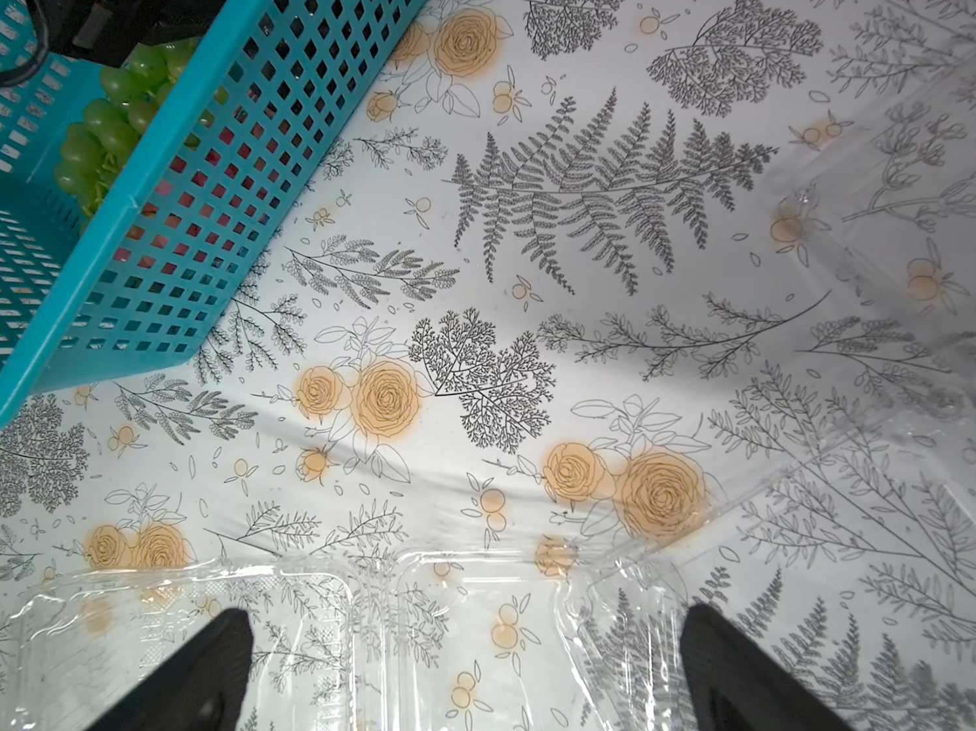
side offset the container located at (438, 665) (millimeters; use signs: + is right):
-12
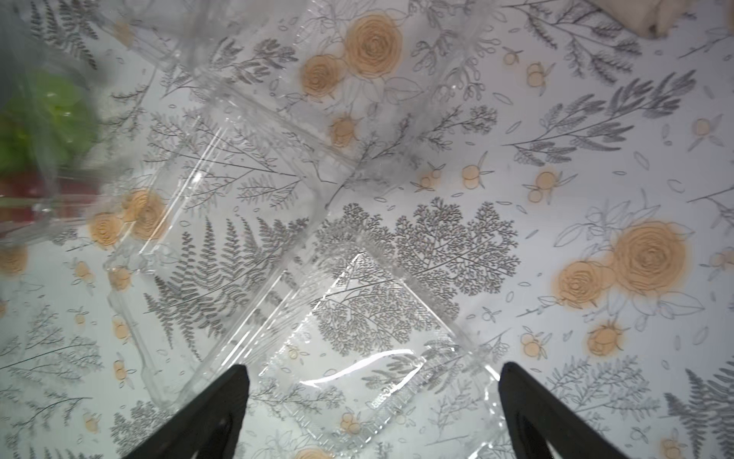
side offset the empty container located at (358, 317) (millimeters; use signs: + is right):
-10
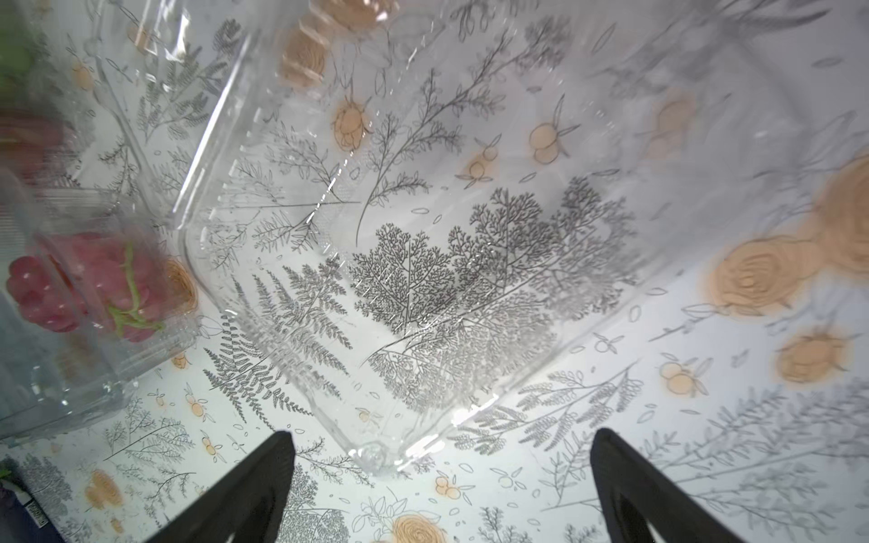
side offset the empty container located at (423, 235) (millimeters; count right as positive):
-8
